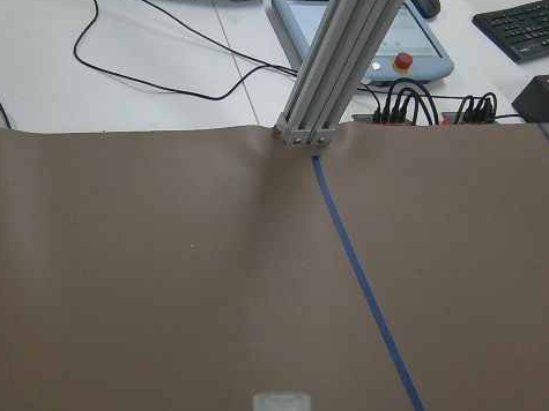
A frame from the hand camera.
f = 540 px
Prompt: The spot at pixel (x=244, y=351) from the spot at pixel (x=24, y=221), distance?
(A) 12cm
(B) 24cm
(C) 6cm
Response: B

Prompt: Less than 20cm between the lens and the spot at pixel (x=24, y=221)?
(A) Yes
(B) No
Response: B

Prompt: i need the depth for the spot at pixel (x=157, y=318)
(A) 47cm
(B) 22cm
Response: A

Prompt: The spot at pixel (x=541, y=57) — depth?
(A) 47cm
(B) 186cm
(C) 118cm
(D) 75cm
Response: C

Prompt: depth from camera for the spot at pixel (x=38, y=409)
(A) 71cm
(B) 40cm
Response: B

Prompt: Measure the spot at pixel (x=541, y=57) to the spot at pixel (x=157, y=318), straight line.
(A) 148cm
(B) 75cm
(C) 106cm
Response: C

